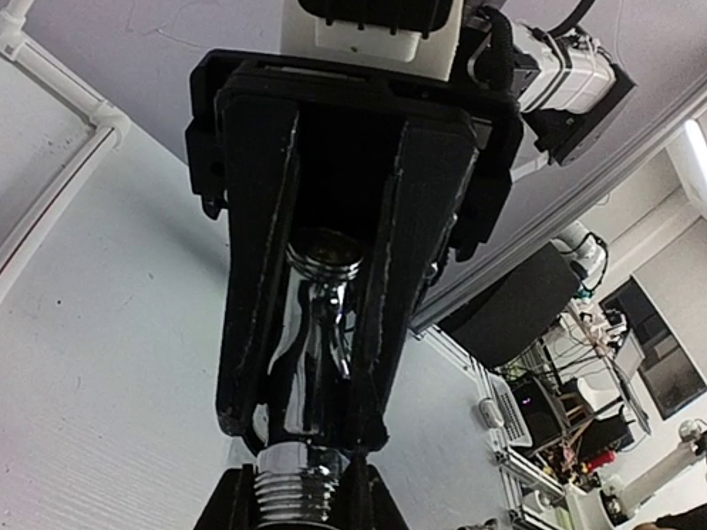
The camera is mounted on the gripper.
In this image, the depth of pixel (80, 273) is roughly 374 mm.
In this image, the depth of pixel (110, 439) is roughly 308 mm.
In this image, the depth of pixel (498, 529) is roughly 649 mm.
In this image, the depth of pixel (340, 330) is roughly 109 mm.
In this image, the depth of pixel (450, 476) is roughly 643 mm.
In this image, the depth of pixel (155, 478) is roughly 318 mm.
